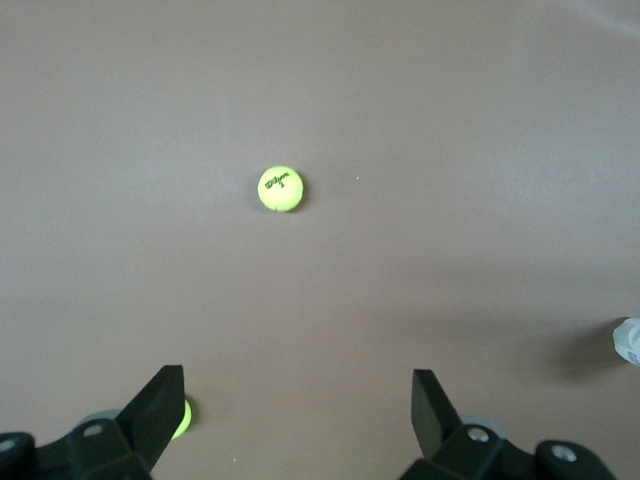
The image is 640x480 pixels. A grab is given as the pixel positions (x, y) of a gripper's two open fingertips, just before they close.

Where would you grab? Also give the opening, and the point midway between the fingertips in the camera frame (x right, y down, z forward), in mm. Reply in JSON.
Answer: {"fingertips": [[272, 215], [292, 163]], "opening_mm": 86, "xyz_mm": [-64, -85, 603]}

